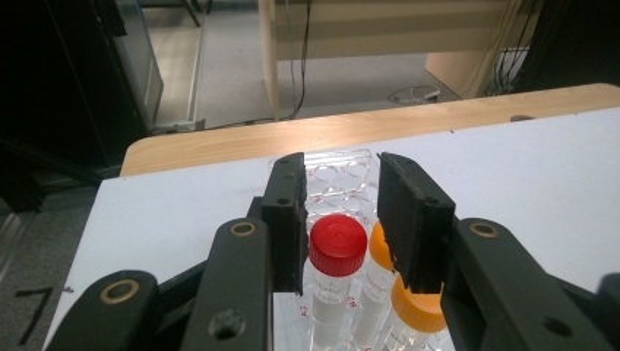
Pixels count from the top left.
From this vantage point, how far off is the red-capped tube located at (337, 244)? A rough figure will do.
9 centimetres
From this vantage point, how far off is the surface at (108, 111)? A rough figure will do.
115 centimetres
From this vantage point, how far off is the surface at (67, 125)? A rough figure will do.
107 centimetres
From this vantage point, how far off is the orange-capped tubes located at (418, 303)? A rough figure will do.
9 centimetres
